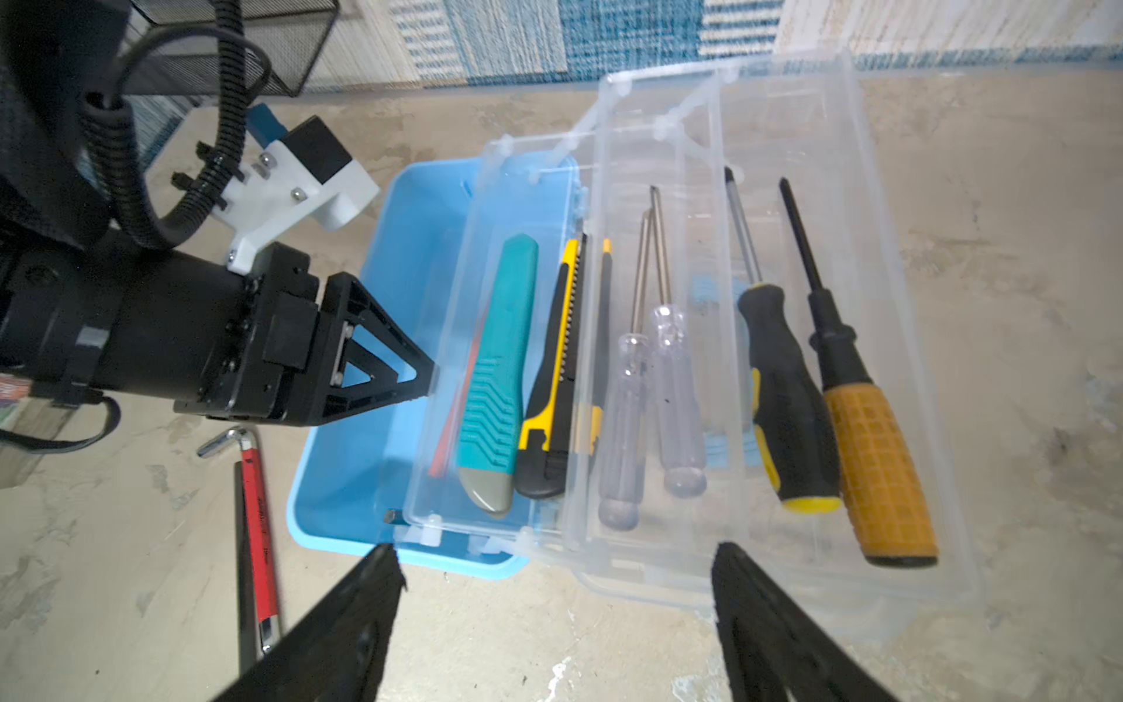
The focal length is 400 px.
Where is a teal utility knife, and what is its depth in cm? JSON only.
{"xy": [489, 427], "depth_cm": 20.5}
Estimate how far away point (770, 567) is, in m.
0.149
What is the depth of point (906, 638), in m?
0.208
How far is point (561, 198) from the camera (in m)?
0.275
